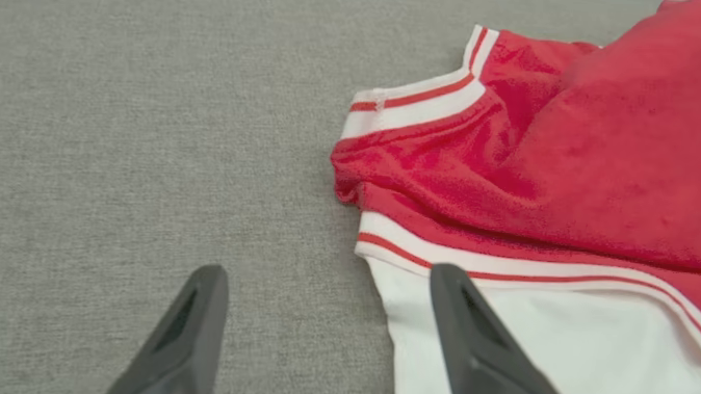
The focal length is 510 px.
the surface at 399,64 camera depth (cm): 28.9
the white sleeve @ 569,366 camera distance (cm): 16.8
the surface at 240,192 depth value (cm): 20.7
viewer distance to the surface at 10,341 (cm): 15.4
